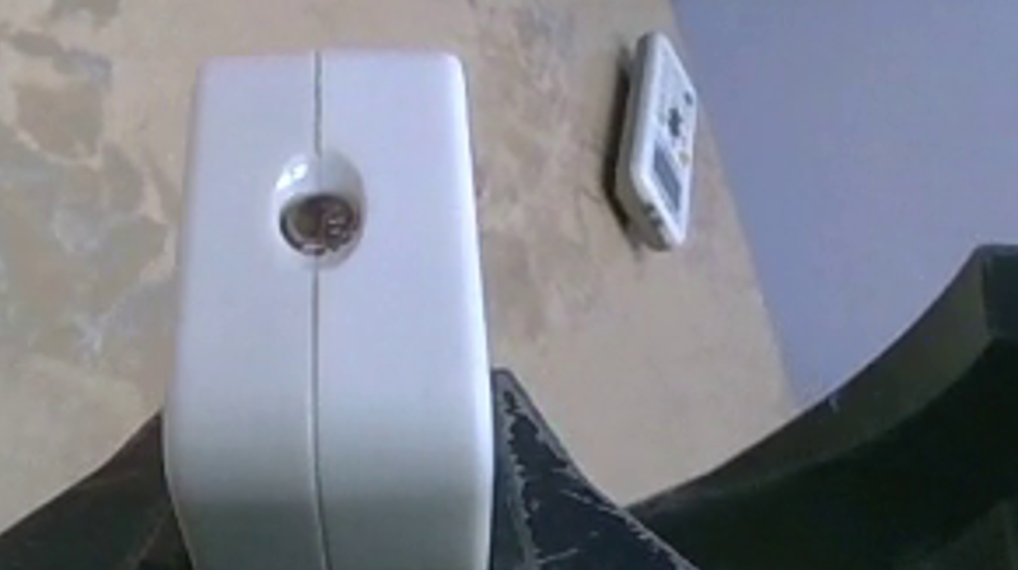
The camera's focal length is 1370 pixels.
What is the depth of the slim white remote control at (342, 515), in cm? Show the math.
Real span ≈ 2.0 cm
Edges: (177, 510), (492, 520)
Span in pixels = √((492 - 177)² + (520 - 510)²) = 315 px
Distance from the camera = focal length × real span / span in pixels = 1370 × 2.0 / 315 = 8.7 cm
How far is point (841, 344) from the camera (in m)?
0.820
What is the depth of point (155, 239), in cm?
32.9
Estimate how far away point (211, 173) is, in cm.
9.1
